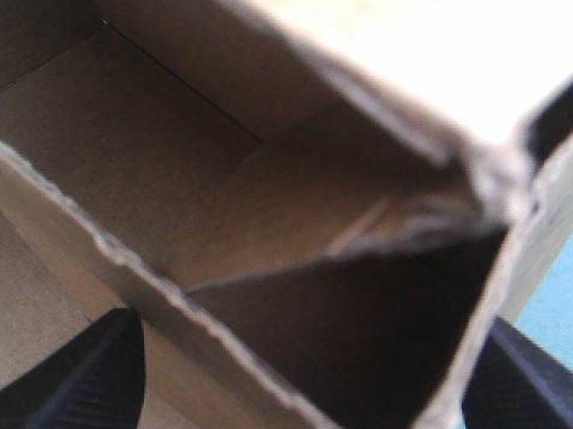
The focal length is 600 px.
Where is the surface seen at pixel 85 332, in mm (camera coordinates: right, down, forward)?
(-35, 21, 107)

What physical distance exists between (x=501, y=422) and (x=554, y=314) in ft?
0.551

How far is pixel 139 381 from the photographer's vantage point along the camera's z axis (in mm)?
120

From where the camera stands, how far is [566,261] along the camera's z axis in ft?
0.869

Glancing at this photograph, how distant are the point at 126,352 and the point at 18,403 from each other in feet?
0.089

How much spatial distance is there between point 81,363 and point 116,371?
1.1 cm

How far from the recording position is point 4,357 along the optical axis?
25.6 centimetres

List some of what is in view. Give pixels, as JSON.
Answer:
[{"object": "box", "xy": [276, 213]}]

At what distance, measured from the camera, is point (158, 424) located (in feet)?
0.756

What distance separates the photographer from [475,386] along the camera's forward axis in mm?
114

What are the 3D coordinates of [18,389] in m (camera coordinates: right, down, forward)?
(-0.039, 0.025, 0.088)

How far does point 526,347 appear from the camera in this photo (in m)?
0.104

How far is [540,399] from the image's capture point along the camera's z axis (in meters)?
0.089

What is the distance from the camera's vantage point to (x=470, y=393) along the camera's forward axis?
4.60 inches
